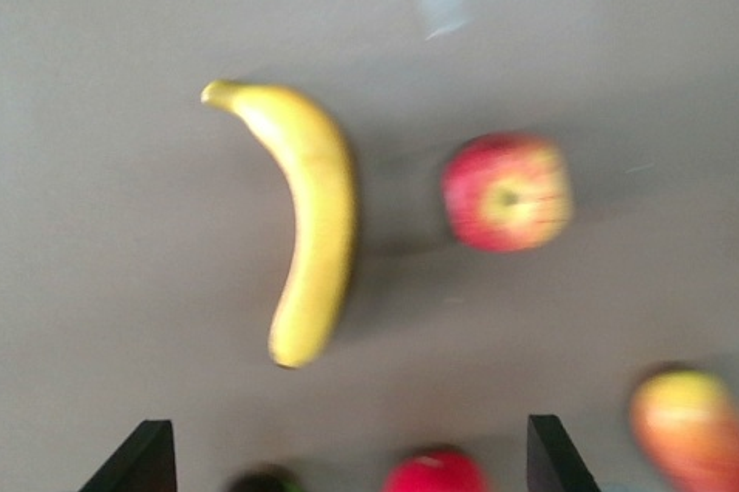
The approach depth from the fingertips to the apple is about 6.7 in.
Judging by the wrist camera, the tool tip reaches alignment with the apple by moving up.
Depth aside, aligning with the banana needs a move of 1.6 in to the left and 1.5 in up.
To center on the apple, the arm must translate right.
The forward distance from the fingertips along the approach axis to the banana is 8.0 in.
